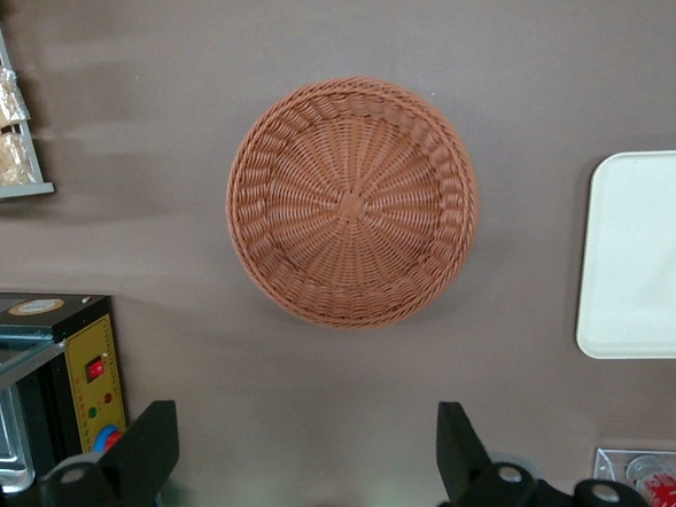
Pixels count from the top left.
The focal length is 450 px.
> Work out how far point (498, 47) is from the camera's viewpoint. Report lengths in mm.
516 mm
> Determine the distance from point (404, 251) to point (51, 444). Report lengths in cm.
49.6 cm
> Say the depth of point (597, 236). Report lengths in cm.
55.0 cm
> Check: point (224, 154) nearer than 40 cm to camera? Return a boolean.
false
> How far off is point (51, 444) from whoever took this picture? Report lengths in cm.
53.9 cm
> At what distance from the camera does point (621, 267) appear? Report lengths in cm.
55.6 cm
